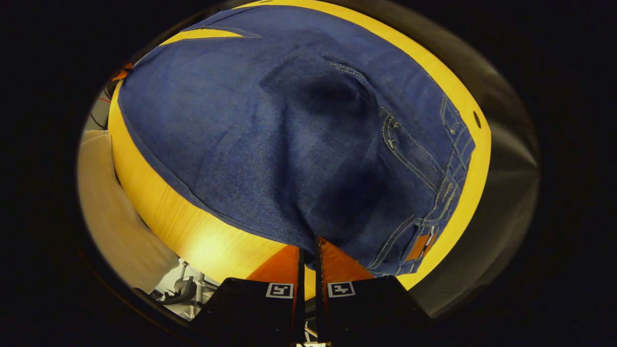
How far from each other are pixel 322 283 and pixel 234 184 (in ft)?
0.352

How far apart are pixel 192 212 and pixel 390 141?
0.713 feet

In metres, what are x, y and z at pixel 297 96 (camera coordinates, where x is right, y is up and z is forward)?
(-0.010, 0.079, 0.116)

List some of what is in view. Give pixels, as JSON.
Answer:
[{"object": "waistband", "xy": [450, 168]}, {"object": "tabletop", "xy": [159, 202]}]

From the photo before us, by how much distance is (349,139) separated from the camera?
12.3 centimetres

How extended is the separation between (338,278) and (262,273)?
4.9cm

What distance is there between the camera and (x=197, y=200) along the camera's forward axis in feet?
0.384

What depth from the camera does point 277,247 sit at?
0.134 metres

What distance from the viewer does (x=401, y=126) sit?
12.7 cm

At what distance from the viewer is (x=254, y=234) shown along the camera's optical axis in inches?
4.90

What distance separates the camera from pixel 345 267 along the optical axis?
8.5 centimetres

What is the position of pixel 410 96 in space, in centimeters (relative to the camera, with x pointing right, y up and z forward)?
(11.5, 10.4, 12.3)

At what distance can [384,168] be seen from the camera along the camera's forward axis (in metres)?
0.130

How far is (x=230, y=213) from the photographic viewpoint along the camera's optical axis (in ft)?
0.393

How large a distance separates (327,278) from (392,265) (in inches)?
4.10
